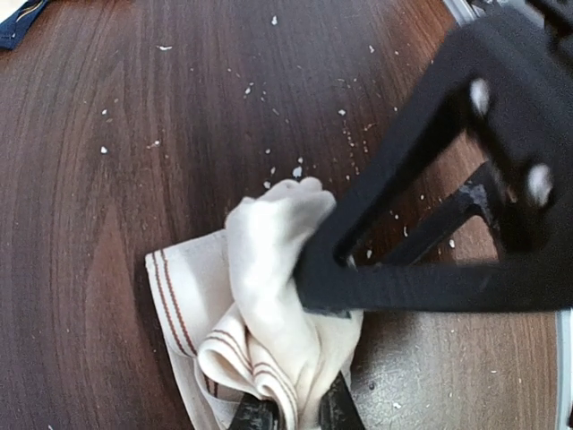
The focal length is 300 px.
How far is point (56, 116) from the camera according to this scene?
0.372 ft

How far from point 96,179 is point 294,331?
0.347 feet

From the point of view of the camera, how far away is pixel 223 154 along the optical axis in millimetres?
130

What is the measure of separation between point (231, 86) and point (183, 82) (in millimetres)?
24

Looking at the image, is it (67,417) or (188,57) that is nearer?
(67,417)

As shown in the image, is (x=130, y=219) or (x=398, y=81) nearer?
(x=130, y=219)

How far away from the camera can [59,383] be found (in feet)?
0.292

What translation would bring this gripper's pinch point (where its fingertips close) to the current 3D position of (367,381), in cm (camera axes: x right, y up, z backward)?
(3.2, -1.8, -2.8)

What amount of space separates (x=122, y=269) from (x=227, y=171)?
61 mm

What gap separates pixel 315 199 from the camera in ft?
0.314

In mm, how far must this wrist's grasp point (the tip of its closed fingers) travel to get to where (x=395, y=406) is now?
64

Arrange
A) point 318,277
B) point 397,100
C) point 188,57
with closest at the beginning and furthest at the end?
point 318,277 < point 188,57 < point 397,100

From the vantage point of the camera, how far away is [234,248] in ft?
0.283

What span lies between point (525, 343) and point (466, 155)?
131mm

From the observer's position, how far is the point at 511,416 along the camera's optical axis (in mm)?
134

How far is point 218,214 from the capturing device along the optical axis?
12.3 cm

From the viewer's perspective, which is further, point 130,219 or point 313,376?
point 130,219

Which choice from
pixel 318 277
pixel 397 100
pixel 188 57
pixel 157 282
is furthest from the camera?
pixel 397 100

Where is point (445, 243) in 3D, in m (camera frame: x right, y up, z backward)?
(0.081, -0.010, -0.147)

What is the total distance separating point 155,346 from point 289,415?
0.064 m

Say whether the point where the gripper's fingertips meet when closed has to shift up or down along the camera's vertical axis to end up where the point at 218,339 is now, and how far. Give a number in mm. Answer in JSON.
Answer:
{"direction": "up", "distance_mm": 20}

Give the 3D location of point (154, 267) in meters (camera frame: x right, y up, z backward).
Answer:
(-0.054, -0.017, -0.107)

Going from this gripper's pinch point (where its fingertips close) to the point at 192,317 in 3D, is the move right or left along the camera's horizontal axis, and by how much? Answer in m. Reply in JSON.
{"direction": "left", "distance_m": 0.038}

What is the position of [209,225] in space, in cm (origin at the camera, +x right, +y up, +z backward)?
(-3.5, -0.1, -12.1)

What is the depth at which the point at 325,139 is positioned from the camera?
0.143 m

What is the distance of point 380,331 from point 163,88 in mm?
156

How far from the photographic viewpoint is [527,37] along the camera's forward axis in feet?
0.135
